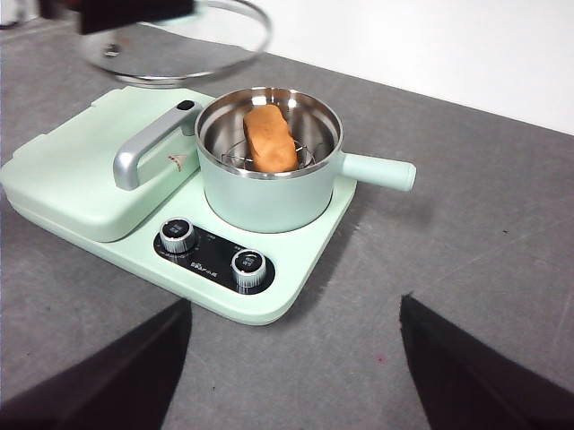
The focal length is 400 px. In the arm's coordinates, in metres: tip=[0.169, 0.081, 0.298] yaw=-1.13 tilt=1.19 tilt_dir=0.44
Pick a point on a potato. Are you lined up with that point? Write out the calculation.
Potato: at (270, 137)
Going straight down, the gripper lands: below the picture
Gap right in the picture: about -0.025 m
Gap up in the picture: about 0.295 m
Picture right, in the arm's axes = (cos(yaw), sin(yaw)) = (cos(-1.13), sin(-1.13)) = (0.427, -0.904)
Picture up, in the arm's axes = (-sin(yaw), cos(yaw)) = (0.904, 0.427)
Move = gap right * picture right + gap up * picture up = -0.025 * (0.427, -0.904) + 0.295 * (0.904, 0.427) = (0.256, 0.149) m
New position = tip + move = (0.169, 0.081) + (0.256, 0.149) = (0.425, 0.230) m
Length of the move = sqrt(0.256^2 + 0.149^2) = 0.296 m
Lined up (within 0.02 m)? 0.296 >= 0.02, so no
